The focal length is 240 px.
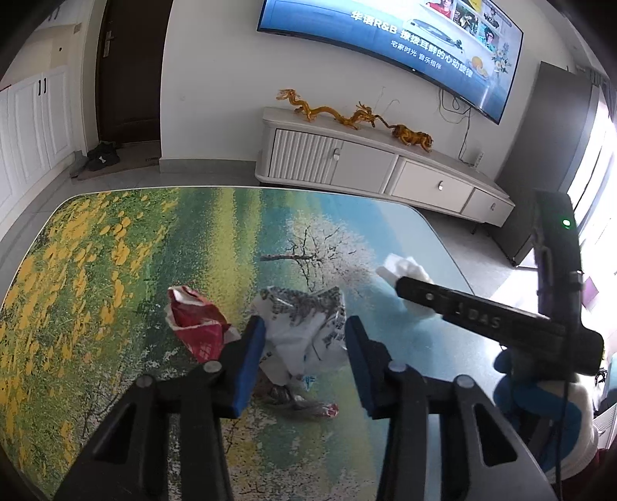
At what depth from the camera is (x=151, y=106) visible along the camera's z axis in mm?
1277

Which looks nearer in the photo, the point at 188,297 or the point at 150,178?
the point at 188,297

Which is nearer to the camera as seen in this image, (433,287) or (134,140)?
(433,287)

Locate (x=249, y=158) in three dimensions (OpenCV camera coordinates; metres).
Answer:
(-0.310, -0.563, 1.210)

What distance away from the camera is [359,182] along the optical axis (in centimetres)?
107.5

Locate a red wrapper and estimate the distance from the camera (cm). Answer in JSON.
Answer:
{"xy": [196, 320], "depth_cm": 13.2}

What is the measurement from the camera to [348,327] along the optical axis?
4.15 inches

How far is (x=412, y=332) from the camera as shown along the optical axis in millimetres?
188

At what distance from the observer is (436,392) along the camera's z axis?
62mm

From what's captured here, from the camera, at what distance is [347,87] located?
94.2 centimetres

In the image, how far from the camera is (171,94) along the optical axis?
2.826 ft

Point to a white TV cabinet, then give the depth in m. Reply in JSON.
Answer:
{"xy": [366, 169], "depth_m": 1.027}

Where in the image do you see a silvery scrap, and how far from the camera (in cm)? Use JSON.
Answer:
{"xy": [308, 403], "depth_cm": 13.2}

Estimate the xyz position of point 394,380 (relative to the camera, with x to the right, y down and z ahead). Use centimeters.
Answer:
(3.0, 4.1, 6.8)

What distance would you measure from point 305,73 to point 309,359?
121.8 cm

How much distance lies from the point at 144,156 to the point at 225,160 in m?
0.731

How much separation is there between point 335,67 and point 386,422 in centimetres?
127.6

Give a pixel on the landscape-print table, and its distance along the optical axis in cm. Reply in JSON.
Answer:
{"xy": [115, 269], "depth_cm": 16.8}

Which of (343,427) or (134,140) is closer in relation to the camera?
(343,427)

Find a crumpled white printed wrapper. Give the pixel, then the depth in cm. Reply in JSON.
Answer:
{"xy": [304, 320], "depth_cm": 11.0}

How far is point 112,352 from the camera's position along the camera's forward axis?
121 millimetres

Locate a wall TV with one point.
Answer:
(385, 34)

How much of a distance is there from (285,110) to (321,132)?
30.2 cm
